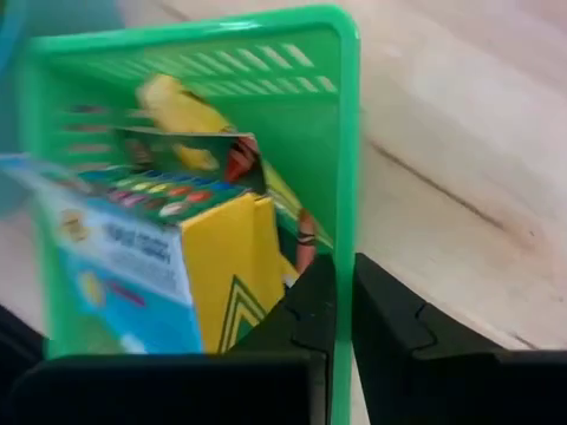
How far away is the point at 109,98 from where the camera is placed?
16.1 cm

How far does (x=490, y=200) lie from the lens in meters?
0.15

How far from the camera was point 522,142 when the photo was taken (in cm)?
14.0

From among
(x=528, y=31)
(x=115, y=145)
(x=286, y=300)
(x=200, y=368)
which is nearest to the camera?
(x=200, y=368)

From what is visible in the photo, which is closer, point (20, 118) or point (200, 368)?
point (200, 368)

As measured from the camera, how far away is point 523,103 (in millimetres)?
137

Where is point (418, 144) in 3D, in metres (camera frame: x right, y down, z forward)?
(0.054, -0.027, 0.151)

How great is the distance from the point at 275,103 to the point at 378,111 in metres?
0.04

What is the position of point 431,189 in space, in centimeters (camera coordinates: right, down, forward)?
(6.0, -0.9, 15.3)

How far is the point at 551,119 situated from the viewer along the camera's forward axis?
0.444ft

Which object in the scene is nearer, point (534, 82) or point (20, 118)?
point (534, 82)

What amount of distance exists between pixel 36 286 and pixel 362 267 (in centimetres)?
20.7

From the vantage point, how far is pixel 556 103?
0.13m

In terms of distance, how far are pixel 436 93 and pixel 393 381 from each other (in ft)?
0.38

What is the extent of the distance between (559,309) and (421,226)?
2.52 inches

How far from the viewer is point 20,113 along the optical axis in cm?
20.4

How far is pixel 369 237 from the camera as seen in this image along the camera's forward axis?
0.17 meters
